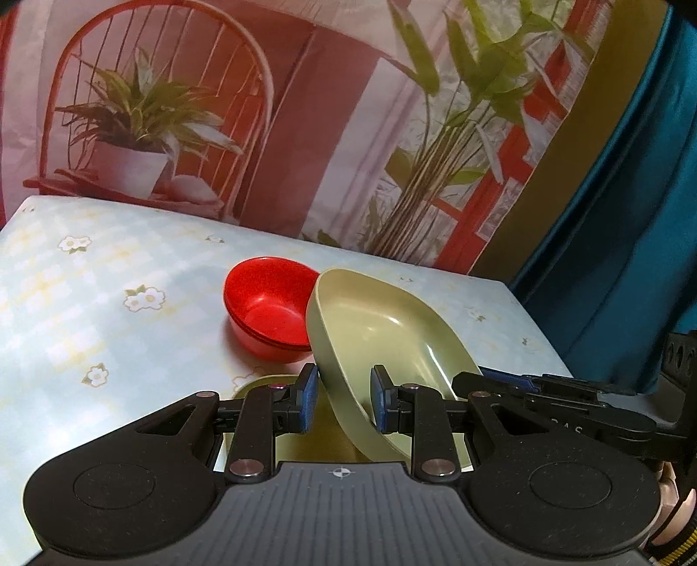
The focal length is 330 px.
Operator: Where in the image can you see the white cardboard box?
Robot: I'd need a view that shows the white cardboard box, and this one doesn't.
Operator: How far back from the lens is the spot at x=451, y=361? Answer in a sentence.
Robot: From where the picture was taken, the spot at x=451, y=361 is about 0.211 metres away.
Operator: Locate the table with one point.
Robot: x=87, y=304
